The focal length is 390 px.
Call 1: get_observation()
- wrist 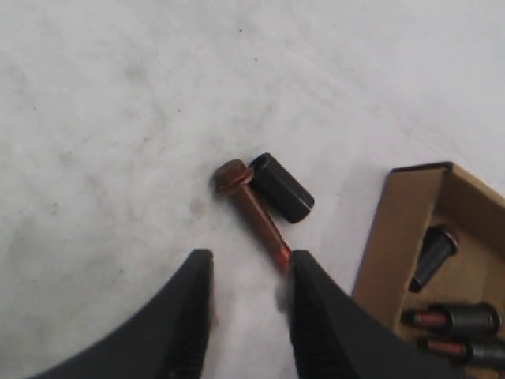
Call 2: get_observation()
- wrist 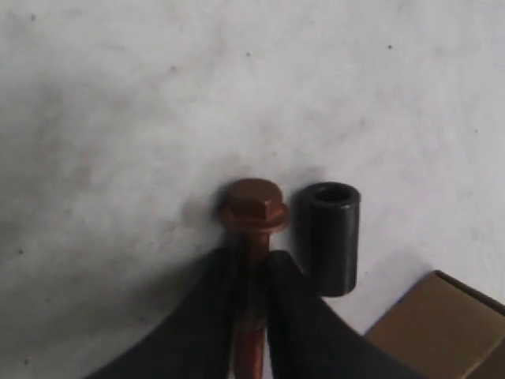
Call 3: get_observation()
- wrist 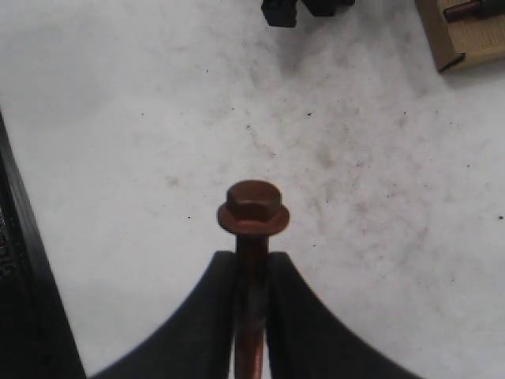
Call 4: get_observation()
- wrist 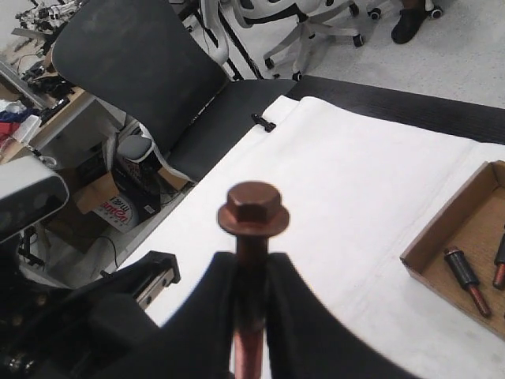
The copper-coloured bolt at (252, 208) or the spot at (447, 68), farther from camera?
The spot at (447, 68)
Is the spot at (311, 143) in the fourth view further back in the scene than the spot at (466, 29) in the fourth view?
No
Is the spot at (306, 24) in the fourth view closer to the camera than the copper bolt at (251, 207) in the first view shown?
No
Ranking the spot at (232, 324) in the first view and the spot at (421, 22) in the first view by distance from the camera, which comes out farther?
The spot at (421, 22) in the first view
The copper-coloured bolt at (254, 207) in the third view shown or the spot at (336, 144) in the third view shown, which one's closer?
The copper-coloured bolt at (254, 207) in the third view shown
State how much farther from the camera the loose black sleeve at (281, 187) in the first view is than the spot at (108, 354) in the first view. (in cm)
11.6 cm
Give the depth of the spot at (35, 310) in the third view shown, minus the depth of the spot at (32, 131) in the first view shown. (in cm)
17.4 cm
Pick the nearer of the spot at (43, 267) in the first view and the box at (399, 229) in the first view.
The spot at (43, 267) in the first view
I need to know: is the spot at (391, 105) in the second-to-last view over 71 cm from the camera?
No
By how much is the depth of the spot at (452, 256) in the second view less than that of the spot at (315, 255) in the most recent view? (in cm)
34.7 cm
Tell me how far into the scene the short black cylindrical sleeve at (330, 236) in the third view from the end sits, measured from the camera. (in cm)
10.9 cm
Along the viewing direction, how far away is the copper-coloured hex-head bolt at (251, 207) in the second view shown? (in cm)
10.0 cm
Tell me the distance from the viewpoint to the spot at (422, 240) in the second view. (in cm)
15.2 cm
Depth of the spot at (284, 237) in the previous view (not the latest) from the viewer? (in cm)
32.8 cm
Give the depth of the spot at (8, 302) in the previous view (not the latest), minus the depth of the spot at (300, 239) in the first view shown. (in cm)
12.3 cm
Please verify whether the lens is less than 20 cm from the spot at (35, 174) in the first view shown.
Yes
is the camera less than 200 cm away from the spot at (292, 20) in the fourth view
No
